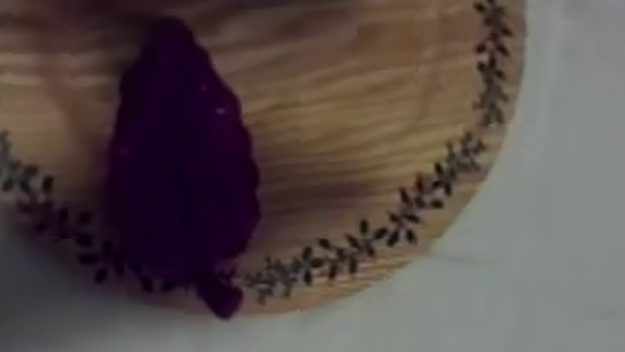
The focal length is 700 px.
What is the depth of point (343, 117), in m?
0.336
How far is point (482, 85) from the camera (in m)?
0.354
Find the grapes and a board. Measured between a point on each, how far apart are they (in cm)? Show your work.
Grapes: pixel (178, 160), depth ≈ 26.9 cm
Board: pixel (354, 54), depth ≈ 33.4 cm
Difference across the image ≈ 9.1 cm
Depth difference = 33.4 - 26.9 = 6.5 cm
Straight-line distance = sqrt(difference across the image^2 + depth difference^2) = sqrt(9.1^2 + 6.5^2) = 11.2 cm
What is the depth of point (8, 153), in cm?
27.6
